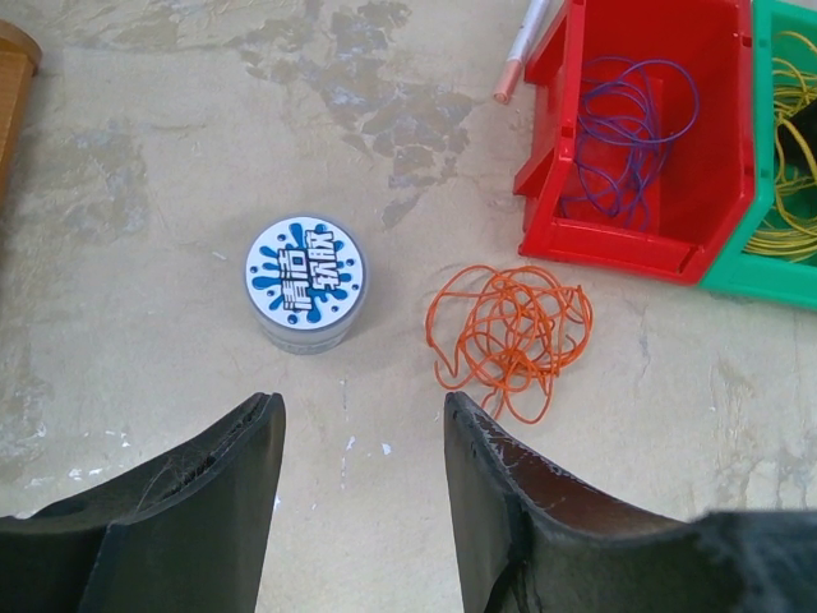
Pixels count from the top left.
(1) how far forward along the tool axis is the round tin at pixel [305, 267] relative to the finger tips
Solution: 12 centimetres
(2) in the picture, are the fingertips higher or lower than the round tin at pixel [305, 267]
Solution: lower
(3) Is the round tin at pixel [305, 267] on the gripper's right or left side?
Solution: left
